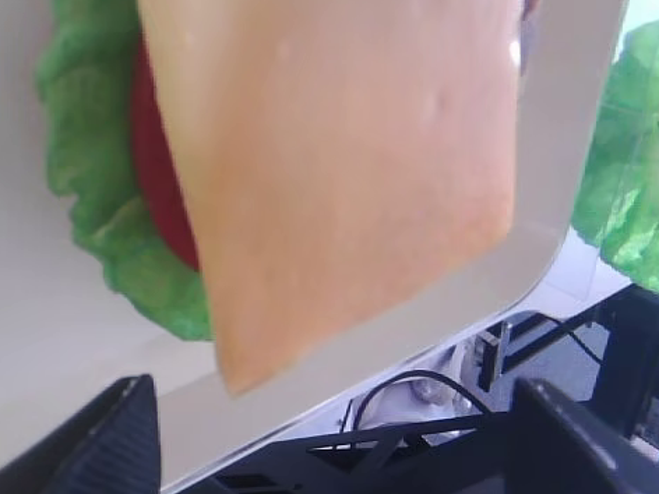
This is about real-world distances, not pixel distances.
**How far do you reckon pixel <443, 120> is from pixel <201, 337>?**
Straight line: 7.5 cm.

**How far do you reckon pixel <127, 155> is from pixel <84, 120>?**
Straight line: 1.1 cm.

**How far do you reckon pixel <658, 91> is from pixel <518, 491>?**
Straight line: 19.4 cm.

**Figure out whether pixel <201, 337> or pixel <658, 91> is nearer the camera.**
Pixel <201, 337> is closer.

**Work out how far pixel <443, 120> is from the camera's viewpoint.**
About 13.7 cm from the camera.

